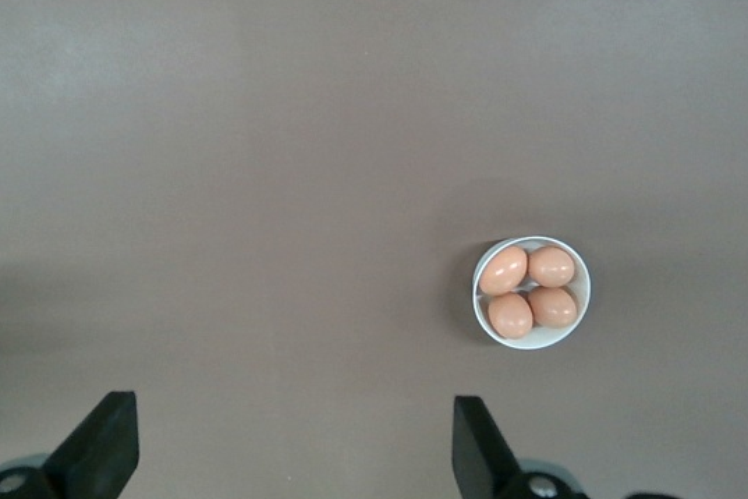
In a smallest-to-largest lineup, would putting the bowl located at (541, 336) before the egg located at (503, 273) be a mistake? yes
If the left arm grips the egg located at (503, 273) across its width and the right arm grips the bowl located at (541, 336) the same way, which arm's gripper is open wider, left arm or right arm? right arm
